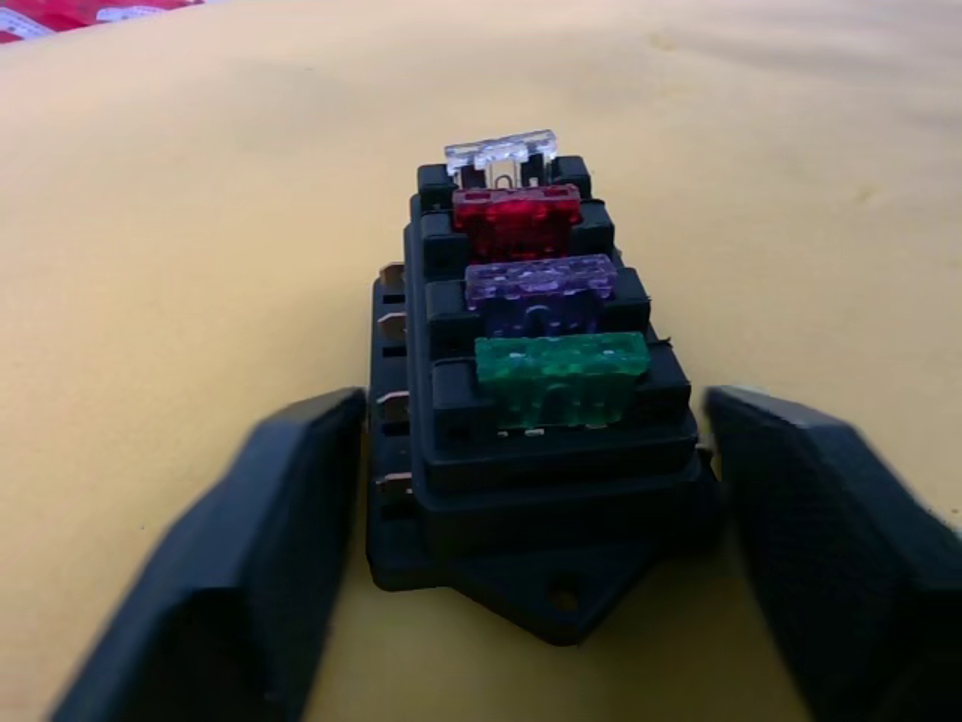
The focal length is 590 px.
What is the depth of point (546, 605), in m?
0.075
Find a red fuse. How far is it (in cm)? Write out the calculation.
Position in the image: (513, 224)
Endpoints: (454, 227), (579, 220)
Size in the image = √((579 − 454)² + (227 − 220)²) = 125 px
Actual size ≈ 2.1 cm
Distance = focal length × actual size / size in the image = 590 × 2.1 / 125 = 9.9 cm
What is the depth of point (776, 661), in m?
0.081
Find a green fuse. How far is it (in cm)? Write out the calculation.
Position in the image: (559, 379)
Endpoints: (480, 384), (636, 377)
Size in the image = √((636 − 480)² + (384 − 377)²) = 156 px
Actual size ≈ 2.0 cm
Distance = focal length × actual size / size in the image = 590 × 2.0 / 156 = 7.6 cm
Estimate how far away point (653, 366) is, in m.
0.079
